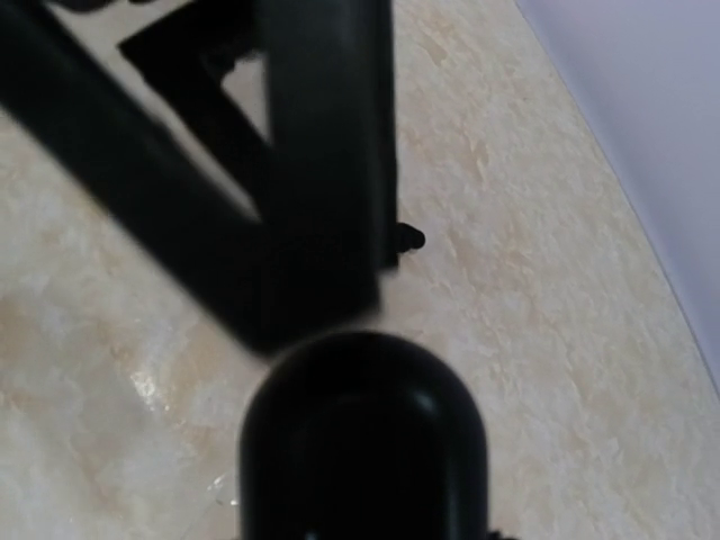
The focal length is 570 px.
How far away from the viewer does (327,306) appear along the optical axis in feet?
0.20

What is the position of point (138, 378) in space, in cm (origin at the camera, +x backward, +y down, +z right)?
(-27.0, 5.3, -10.6)

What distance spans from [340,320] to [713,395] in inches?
24.13

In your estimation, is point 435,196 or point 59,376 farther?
point 435,196

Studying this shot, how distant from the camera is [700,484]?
0.47m

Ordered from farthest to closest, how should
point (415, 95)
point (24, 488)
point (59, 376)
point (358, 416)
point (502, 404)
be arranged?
point (415, 95)
point (502, 404)
point (59, 376)
point (24, 488)
point (358, 416)

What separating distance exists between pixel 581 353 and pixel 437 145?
0.667ft

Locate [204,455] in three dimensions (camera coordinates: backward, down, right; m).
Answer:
(-0.271, 0.091, -0.074)

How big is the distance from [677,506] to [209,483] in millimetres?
402

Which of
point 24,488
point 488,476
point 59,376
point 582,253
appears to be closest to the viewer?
point 24,488

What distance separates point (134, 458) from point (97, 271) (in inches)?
3.78

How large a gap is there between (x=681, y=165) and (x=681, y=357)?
0.20m

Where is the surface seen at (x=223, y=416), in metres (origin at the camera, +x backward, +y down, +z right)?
(-0.284, 0.075, -0.067)

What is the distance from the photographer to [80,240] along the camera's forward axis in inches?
11.06

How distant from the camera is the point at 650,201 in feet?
1.96

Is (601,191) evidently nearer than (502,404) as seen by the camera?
No

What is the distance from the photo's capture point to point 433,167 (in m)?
0.44

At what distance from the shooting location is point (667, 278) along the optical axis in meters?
0.57

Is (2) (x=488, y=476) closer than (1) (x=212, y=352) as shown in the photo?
No

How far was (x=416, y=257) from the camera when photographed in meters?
0.39

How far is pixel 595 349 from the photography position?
453 millimetres

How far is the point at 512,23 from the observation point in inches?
23.90

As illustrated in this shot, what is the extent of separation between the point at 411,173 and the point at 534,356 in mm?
164
